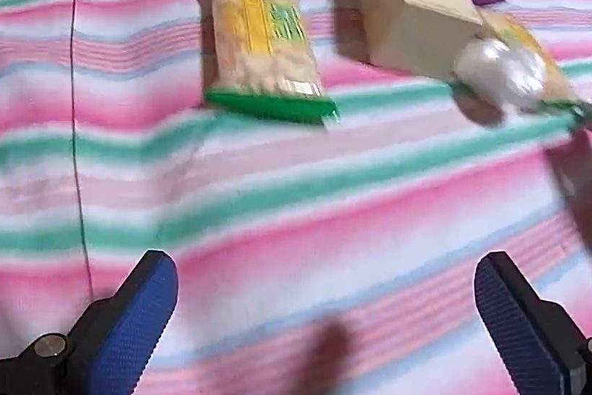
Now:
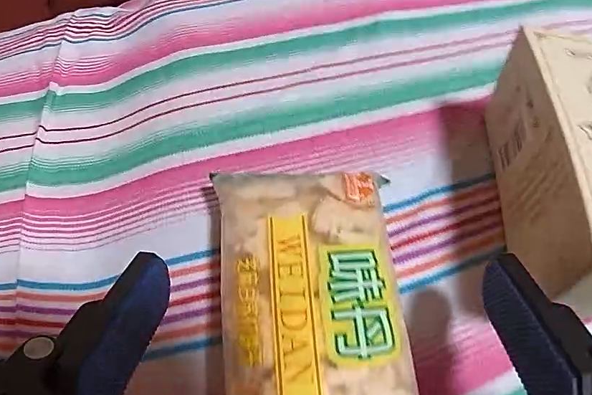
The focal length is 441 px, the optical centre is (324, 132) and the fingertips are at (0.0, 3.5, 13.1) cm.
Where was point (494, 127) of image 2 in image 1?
out of view
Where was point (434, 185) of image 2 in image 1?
[324, 8]
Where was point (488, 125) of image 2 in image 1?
out of view
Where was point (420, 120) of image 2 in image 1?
out of view
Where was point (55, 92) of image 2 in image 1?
out of view
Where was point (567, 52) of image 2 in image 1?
out of view
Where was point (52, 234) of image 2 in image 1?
[94, 16]
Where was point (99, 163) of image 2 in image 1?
out of view
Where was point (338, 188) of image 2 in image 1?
out of view
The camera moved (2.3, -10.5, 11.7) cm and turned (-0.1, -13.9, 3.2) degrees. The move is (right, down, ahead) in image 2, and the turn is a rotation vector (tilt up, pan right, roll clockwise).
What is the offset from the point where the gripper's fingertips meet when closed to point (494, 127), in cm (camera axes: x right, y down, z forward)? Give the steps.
In image 1: out of view, so can't triangulate
Depth ≈ 16.9 cm
Right of the camera ≈ 6.9 cm
Down from the camera ≈ -0.2 cm
Offset = (right, down, depth) − fingertips = (6.9, -0.2, 16.9) − (0.0, 3.5, 13.1) = (6.9, -3.7, 3.8) cm
Between the fingers? no
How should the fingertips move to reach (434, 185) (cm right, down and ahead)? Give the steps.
In image 1: (324, 8)
Lens distortion: small
Without the rotation = (324, 8) rotated by (0.1, 13.9, -3.2) degrees = (426, 1)
Parallax in y = 1 − 185 = -184 px
Pixels from centre = 1 − 132 = -131 px
Depth = (focal length × move down − pixels from centre × move ahead) / parallax = (441 × (-10.5) − (-131) × 11.7) / (-184) = (-4630.5 − (-1532.7)) / (-184) = -3097.8 / (-184) = 16.8 cm
Right of the camera = (x − centre x) × depth / focal length = (434 − 324) × 16.8 / 441 = 4.2 cm
Down from the camera = (y − centre y) × depth / focal length = (185 − 132) × 16.8 / 441 = 2.0 cm
Offset = (right, down, depth) − fingertips = (4.2, 2.0, 16.8) − (0.0, 3.5, 13.1) = (4.2, -1.5, 3.7) cm
Between the fingers? no
